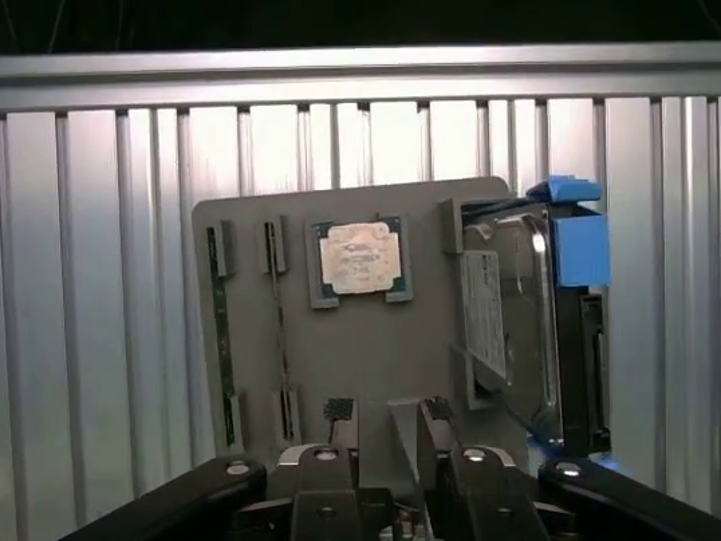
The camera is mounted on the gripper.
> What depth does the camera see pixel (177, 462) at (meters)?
0.348 meters
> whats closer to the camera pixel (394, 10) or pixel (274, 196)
pixel (274, 196)
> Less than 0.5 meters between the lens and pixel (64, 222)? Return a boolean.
true
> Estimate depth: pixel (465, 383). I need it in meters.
0.315 meters
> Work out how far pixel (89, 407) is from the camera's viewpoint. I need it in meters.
0.344 meters
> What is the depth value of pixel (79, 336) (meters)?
0.343 meters
